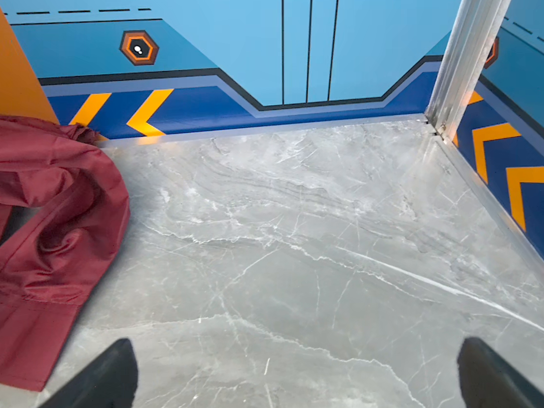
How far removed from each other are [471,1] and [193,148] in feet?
1.386

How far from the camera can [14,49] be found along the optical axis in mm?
407

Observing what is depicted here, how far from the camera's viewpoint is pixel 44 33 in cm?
39.7

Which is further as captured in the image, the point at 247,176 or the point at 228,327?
the point at 247,176

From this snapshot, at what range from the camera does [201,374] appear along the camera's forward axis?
0.282 meters

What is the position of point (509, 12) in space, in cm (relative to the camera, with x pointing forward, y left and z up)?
(37.7, -30.7, 23.1)

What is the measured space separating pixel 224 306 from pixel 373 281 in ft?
0.471

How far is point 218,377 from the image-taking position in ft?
0.919

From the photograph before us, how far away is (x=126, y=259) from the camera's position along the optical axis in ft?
1.149

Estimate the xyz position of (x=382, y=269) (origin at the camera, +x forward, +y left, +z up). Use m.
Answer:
(0.333, -0.113, -0.060)

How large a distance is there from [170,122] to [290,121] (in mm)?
185

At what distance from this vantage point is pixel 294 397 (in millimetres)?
268

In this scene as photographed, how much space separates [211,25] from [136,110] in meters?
0.164

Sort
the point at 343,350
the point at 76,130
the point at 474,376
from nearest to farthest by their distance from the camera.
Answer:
the point at 474,376
the point at 343,350
the point at 76,130

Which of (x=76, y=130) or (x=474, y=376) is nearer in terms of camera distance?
(x=474, y=376)

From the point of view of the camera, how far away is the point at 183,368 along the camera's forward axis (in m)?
0.285

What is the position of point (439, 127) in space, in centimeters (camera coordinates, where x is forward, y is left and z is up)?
(52.3, -28.3, 12.2)

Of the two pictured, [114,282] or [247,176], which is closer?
[114,282]

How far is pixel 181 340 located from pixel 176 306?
30mm

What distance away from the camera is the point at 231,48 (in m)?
0.431

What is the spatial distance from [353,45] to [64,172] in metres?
0.391

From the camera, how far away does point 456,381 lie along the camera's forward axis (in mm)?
268

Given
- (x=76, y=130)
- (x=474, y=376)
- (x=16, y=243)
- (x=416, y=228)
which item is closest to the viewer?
(x=474, y=376)
